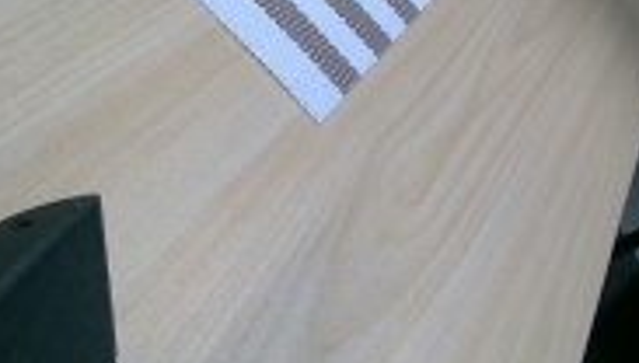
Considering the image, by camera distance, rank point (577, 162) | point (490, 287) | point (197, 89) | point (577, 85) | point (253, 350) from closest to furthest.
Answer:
point (253, 350), point (197, 89), point (490, 287), point (577, 162), point (577, 85)

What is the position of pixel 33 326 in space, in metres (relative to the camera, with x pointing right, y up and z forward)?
(-0.028, -0.014, 0.075)

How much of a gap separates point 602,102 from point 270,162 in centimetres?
16.5

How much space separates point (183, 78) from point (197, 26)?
0.055ft

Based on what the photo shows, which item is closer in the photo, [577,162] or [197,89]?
[197,89]

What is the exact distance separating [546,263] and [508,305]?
26 millimetres

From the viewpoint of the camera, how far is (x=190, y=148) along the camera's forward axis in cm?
16.4

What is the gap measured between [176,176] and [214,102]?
0.023 meters

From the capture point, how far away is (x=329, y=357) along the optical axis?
0.160 meters

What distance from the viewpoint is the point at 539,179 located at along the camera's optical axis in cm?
23.6

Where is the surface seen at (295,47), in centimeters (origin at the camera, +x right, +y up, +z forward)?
(-0.6, 3.5, 19.7)

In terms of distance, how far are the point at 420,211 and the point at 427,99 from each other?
0.040 m

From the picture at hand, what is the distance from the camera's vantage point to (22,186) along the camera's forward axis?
0.138m

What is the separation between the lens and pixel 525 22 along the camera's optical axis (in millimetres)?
278

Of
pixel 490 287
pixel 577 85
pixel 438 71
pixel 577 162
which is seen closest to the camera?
pixel 490 287

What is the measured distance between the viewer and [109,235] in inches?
5.62

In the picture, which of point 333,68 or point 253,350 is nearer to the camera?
point 253,350

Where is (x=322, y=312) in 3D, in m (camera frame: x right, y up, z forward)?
(0.001, -0.028, 0.165)

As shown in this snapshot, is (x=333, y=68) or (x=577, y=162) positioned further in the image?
(x=577, y=162)

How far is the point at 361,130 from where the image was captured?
0.198m

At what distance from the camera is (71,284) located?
84 mm

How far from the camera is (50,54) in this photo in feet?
0.506

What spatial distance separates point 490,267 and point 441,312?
1.05 inches
